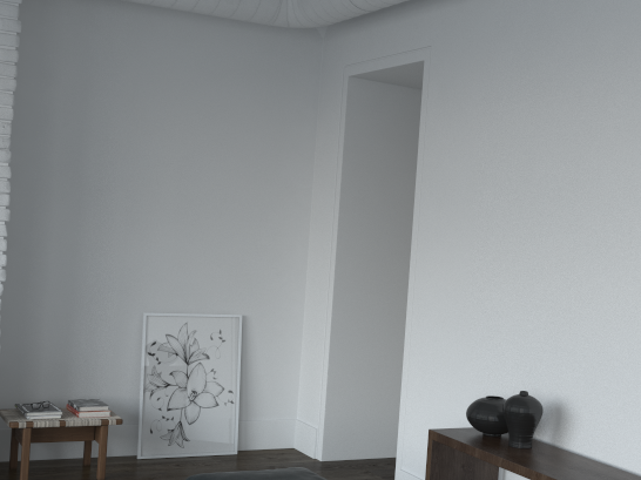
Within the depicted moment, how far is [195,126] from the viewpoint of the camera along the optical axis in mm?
6589

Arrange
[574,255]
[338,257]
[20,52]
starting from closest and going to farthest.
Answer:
[574,255]
[20,52]
[338,257]

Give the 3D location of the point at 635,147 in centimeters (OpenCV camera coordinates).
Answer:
(127, -38, 412)

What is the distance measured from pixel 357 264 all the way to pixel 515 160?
6.53ft

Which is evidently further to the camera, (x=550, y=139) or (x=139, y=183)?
(x=139, y=183)

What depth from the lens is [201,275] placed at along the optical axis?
262 inches

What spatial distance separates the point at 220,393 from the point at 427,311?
1.76 m

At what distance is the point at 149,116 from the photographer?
21.2ft

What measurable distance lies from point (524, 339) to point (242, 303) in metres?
2.49

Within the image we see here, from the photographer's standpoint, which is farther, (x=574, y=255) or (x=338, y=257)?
(x=338, y=257)

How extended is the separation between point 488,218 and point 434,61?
1044 millimetres

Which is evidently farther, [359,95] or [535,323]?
[359,95]

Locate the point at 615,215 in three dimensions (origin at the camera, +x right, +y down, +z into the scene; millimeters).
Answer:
(1215, -102, 4210)

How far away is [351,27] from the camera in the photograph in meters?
6.55

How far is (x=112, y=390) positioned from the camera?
21.1 feet

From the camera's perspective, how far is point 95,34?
248 inches

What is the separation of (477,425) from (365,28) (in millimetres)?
2835

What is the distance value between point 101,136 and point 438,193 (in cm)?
214

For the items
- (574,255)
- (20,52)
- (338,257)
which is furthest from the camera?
(338,257)

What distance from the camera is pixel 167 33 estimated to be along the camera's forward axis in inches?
255

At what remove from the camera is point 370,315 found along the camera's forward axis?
22.0 feet

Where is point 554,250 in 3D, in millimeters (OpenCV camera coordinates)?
(1041, 47, 4563)

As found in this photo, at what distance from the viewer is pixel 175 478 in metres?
6.01
